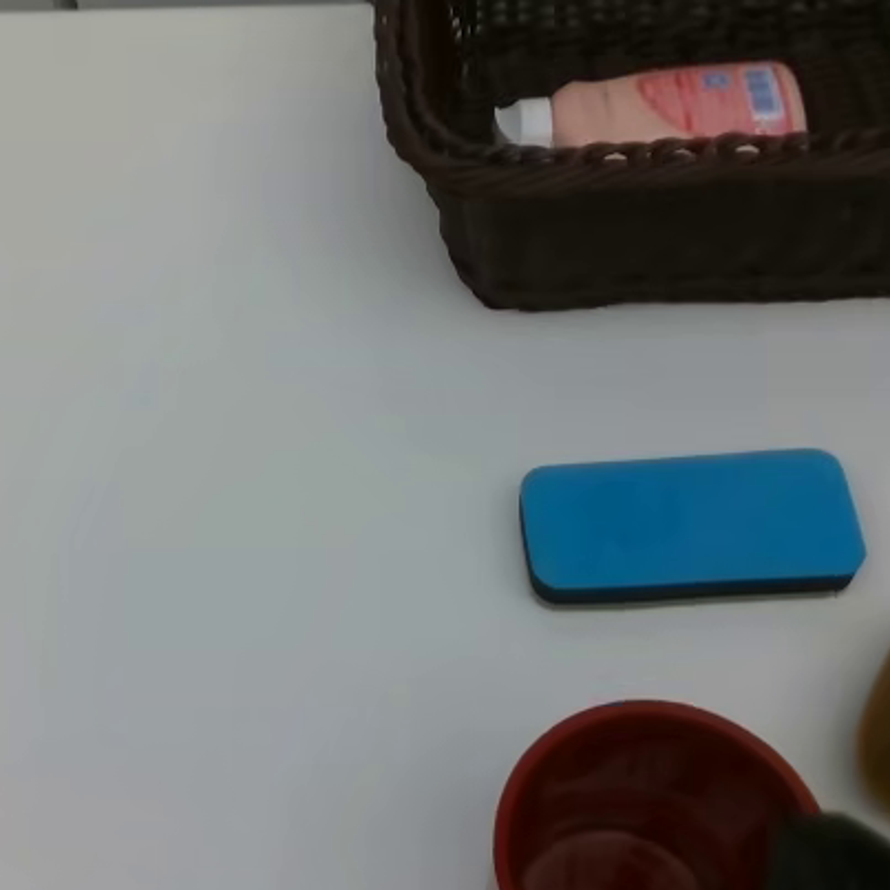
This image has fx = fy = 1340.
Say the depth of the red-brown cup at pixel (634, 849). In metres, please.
Maybe 0.416m.

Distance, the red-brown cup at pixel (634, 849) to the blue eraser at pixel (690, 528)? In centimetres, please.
~11.1cm

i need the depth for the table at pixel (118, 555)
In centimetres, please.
About 48.5cm from the camera.

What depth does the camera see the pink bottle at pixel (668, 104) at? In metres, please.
Approximately 0.518m.

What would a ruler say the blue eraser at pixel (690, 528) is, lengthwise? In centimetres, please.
Approximately 11.2cm.

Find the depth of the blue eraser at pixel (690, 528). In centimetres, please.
Close to 45.8cm.

